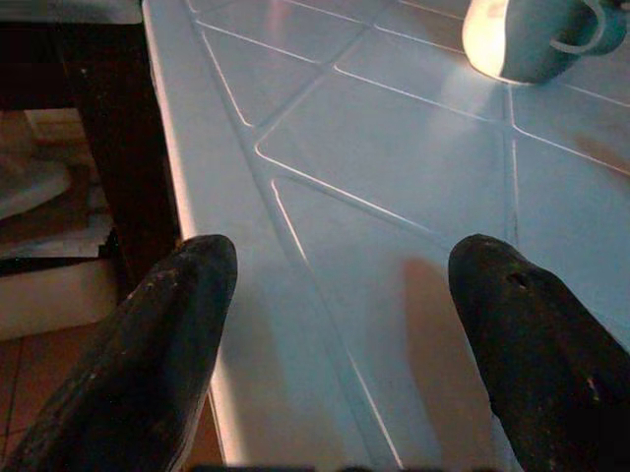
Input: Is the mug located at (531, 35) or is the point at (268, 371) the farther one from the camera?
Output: The mug located at (531, 35).
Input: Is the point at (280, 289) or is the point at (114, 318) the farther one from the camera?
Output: The point at (280, 289).
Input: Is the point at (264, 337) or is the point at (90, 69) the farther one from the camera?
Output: The point at (90, 69).
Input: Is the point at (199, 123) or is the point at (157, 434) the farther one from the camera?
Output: The point at (199, 123).
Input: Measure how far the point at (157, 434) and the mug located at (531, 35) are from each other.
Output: 25.7 centimetres.
